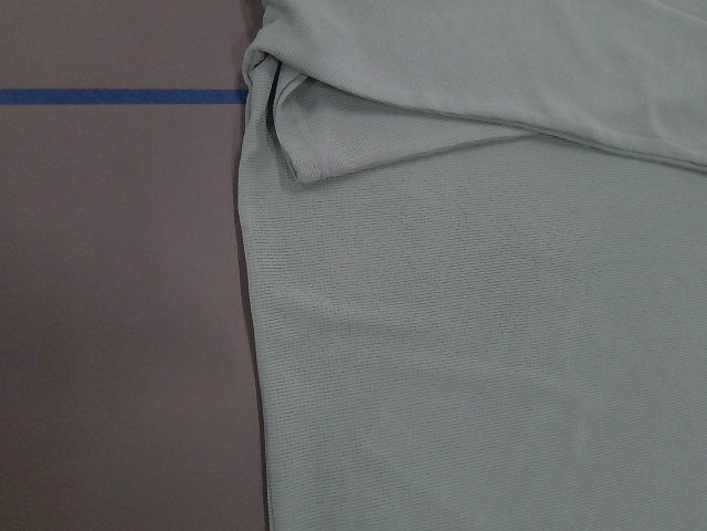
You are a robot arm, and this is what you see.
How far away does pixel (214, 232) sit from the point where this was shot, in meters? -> 0.307 meters.
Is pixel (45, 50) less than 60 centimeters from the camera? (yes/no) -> Yes.
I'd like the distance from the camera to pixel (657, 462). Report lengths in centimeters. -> 33.6 centimeters.
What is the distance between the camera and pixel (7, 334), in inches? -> 10.8 inches.
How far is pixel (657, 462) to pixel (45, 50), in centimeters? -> 46.4 centimeters.
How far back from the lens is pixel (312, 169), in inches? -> 12.4 inches.
